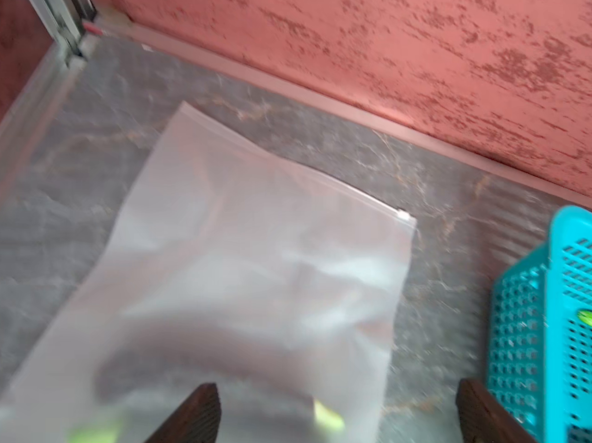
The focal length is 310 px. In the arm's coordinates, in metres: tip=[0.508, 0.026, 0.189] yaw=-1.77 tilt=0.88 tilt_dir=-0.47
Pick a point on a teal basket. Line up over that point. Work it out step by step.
Teal basket: at (586, 398)
Spot straight below the gripper: (272, 365)
Offset right in the picture ≈ 0.326 m
Offset up in the picture ≈ -0.035 m
Picture right, in the arm's axes = (cos(yaw), sin(yaw)) = (cos(-1.77), sin(-1.77)) = (-0.198, -0.980)
Picture up, in the arm's axes = (-sin(yaw), cos(yaw)) = (0.980, -0.198)
Move = offset right * picture right + offset up * picture up = 0.326 * (-0.198, -0.980) + (-0.035) * (0.980, -0.198) = (-0.099, -0.313) m
Goal = tip + move = (0.508, 0.026) + (-0.099, -0.313) = (0.409, -0.287) m
Distance to move = sqrt((-0.099)^2 + (-0.313)^2) = 0.328 m
Lined up to begin with (within 0.02 m)? 0.328 >= 0.02, so no
